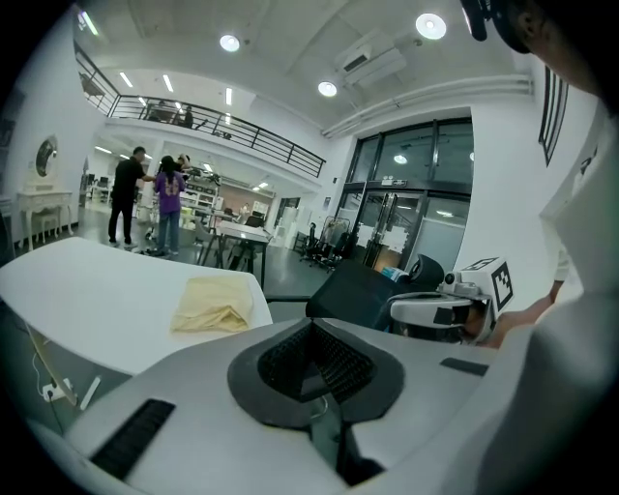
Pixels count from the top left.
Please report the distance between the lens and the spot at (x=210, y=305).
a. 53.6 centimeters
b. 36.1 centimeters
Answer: b
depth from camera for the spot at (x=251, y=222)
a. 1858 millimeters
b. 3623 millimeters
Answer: b
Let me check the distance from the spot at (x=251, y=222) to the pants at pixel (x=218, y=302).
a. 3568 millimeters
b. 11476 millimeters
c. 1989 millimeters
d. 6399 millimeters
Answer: a
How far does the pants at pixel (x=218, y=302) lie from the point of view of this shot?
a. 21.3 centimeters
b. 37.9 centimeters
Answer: b
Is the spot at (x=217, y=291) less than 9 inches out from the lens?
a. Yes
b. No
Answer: b
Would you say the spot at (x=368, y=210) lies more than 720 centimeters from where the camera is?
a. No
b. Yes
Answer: a
